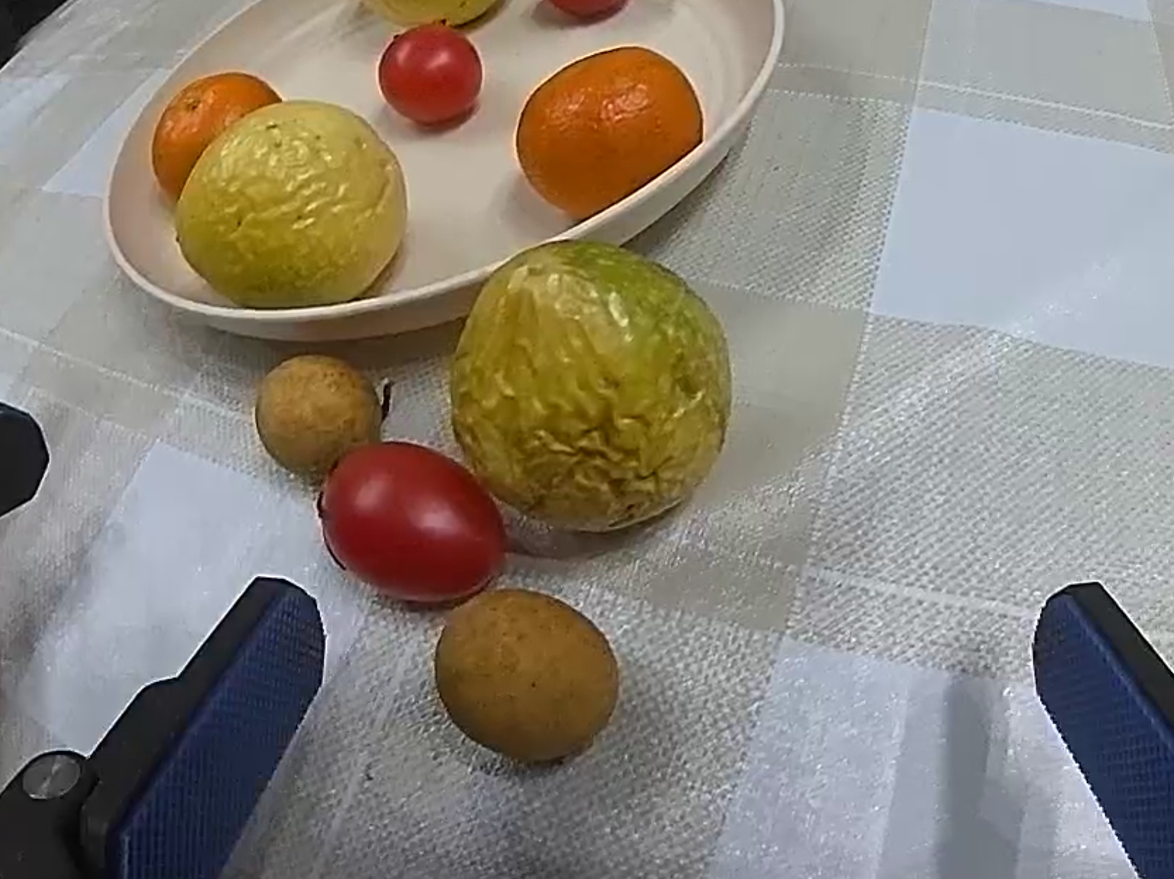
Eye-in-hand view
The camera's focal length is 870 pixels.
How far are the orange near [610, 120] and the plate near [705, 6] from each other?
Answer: It comes to 9.3 centimeters.
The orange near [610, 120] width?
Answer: I'd put it at 4.3 centimeters.
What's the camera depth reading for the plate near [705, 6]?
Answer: It's 25.3 centimeters away.
